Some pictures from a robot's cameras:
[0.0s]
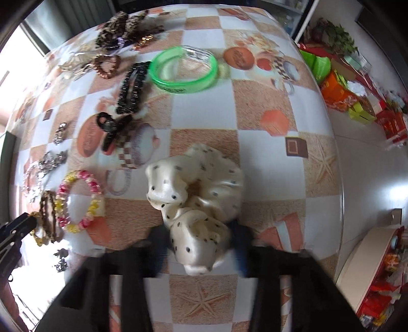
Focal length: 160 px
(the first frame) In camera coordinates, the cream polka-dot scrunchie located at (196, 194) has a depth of 4.0 inches.
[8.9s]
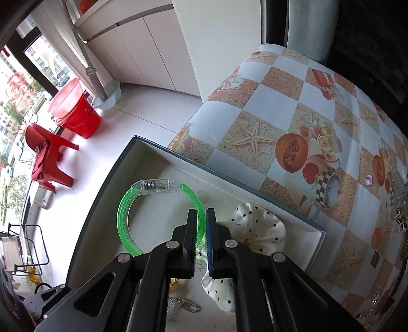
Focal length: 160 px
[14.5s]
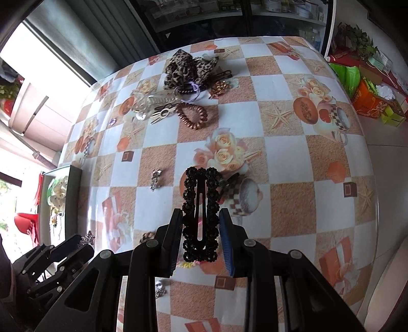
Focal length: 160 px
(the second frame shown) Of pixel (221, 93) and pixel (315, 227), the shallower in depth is pixel (315, 227).
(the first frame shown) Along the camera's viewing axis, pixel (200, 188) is 4.0 inches out.
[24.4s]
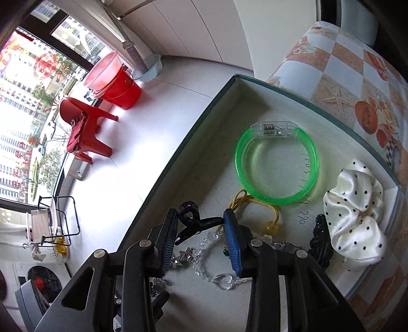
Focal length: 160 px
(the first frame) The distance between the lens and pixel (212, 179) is 4.1 inches.
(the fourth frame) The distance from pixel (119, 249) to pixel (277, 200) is 6.5 inches.
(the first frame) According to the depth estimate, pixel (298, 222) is 4.7 inches from the camera.
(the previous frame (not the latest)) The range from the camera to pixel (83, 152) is 12.0 inches.
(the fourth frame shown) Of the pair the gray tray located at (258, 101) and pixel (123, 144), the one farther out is pixel (123, 144).
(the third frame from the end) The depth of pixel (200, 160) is 6.8 inches.
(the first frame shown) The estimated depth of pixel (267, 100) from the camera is 5.6 inches.
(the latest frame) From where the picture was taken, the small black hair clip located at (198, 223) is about 4.8 inches away.
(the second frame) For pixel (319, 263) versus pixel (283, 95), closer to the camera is pixel (319, 263).
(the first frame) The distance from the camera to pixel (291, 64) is 6.0 inches.
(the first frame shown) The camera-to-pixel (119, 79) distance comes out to 6.1 inches.
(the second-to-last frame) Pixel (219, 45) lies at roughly 11.5 inches from the camera.
